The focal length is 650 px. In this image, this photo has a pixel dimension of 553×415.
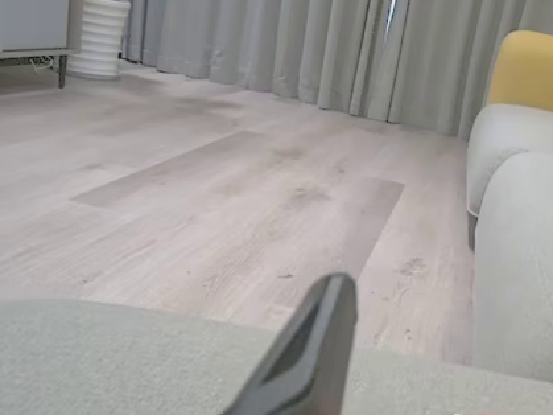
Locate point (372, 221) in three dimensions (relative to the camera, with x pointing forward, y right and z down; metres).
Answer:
(1.898, 0.276, 0.040)

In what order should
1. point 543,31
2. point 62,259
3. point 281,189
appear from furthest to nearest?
1. point 543,31
2. point 281,189
3. point 62,259

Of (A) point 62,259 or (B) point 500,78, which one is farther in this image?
(B) point 500,78

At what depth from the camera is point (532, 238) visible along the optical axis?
0.880 m

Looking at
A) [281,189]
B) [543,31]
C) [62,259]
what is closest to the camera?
[62,259]

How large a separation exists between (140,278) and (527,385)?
1.033 metres

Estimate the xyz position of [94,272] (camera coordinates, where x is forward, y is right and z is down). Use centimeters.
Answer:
(135.5, -32.7, 12.6)

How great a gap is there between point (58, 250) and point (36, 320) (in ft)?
3.328

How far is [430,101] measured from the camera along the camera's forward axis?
356.7cm

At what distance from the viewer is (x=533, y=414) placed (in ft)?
1.243

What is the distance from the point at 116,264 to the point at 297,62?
8.248 feet

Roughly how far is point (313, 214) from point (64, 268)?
2.391 feet

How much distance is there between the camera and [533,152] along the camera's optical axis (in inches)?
58.66

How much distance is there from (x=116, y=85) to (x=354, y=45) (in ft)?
3.952

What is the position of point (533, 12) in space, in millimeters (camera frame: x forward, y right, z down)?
(3290, 1343, -1060)

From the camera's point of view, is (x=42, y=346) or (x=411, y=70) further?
(x=411, y=70)

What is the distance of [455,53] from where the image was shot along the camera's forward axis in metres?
3.471

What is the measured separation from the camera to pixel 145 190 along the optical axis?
1.886m

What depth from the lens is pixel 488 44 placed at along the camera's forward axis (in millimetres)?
3403

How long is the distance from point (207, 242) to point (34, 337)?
1.154 metres

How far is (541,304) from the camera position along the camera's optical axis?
0.672 m

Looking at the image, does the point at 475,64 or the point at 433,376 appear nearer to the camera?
the point at 433,376

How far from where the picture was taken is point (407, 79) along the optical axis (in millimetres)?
3572
